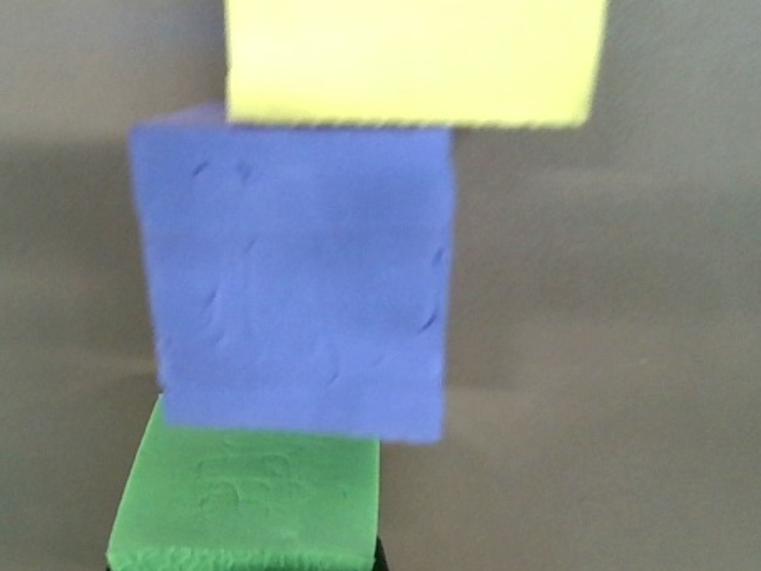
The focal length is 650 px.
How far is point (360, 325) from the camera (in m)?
0.122
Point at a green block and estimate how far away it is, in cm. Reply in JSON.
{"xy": [245, 540], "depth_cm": 12.8}
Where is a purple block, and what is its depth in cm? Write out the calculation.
Pixel: (296, 243)
Opposite edges: (145, 263), (447, 280)
Size in the image = √((447 - 145)² + (280 - 263)²) = 302 px
Real size ≈ 5.6 cm
Distance from the camera = focal length · real size / size in the image = 650 · 5.6 / 302 = 12.1 cm
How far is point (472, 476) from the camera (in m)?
0.196
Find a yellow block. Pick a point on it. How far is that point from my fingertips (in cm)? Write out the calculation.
Where the fingertips would meet: pixel (252, 565), depth ≈ 16.4 cm
Yellow block: pixel (363, 24), depth ≈ 10.4 cm
Forward = object depth - fingertip depth = 10.4 - 16.4 = -6.0 cm
Right of the fingertips ≈ 2.2 cm
Down from the fingertips ≈ -10.9 cm
Distance = √(forward² + right² + down²) = √((-6.0)² + 2.2² + (-10.9)²) = 12.6 cm
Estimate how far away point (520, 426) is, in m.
0.187
